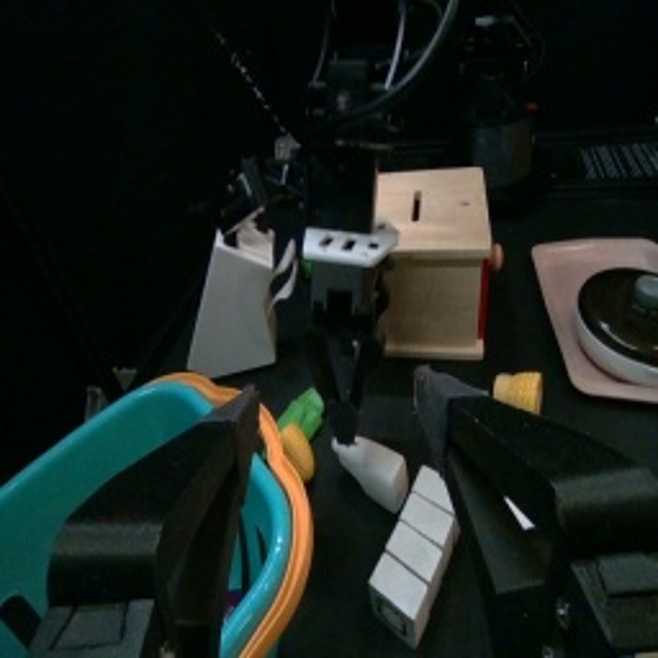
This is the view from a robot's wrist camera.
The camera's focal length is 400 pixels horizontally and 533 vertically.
If you stretched a string from the spot at 597,134 straight to the spot at 566,145, how long would it be? Report lengths in inches. Digits only.
=> 2.4
Out of the spot at 566,145 and the spot at 21,384, which is closer in?
=> spot at 21,384
Quick one: depth of the spot at 597,134? Report lengths in inches. Digits only.
=> 28.8
Which is nearer in depth, the spot at 75,271 or the spot at 152,132?
=> spot at 75,271
Depth reading at the spot at 553,34? Report lengths in inches. Digits only.
=> 28.1
